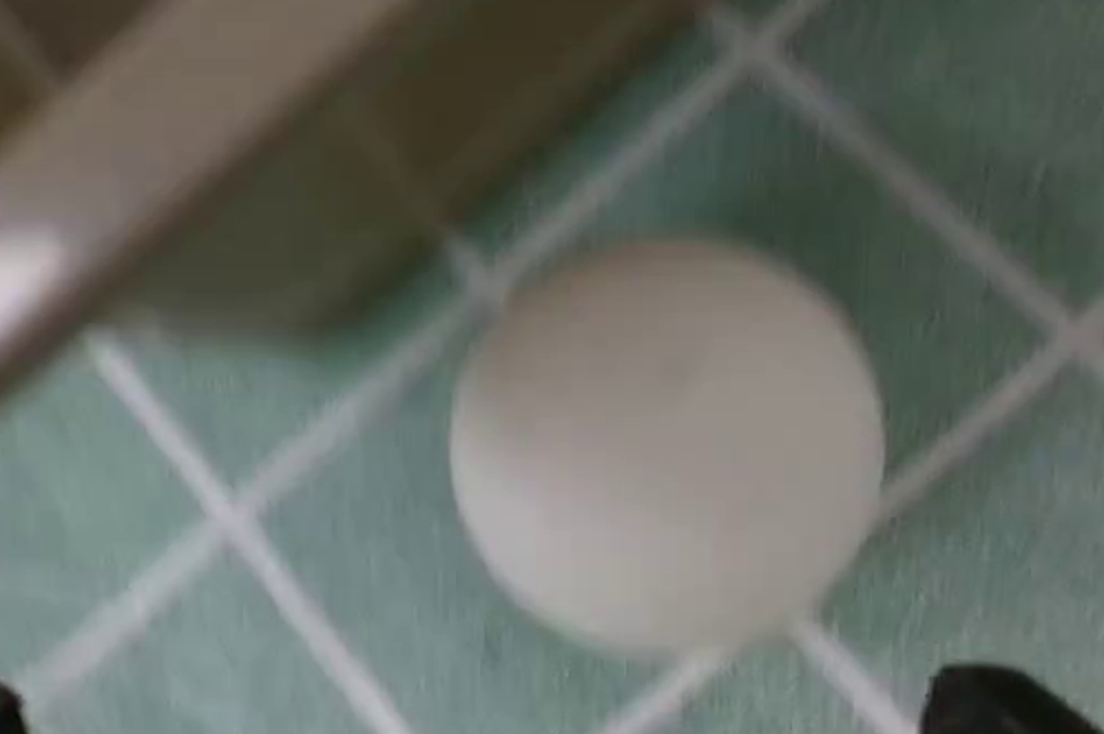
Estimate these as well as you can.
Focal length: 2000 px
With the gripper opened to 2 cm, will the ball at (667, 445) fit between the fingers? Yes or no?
No.
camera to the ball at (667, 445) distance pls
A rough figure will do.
19 cm.
